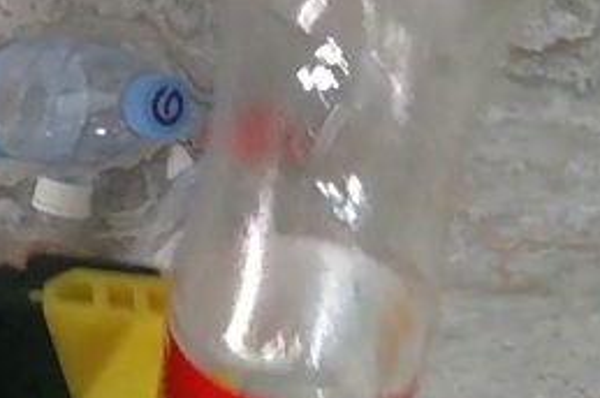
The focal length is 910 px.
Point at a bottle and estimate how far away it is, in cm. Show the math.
Pixel: (72, 100)
Endpoints: (52, 176), (68, 27)
Apparent size = sqrt((68 - 52)^2 + (176 - 27)^2) = 150 px
Actual size: about 8.2 cm
Depth = focal length * actual size / apparent size = 910 * 8.2 / 150 = 49.7 cm
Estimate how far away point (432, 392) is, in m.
0.35
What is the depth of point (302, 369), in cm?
19.0
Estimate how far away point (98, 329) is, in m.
0.24
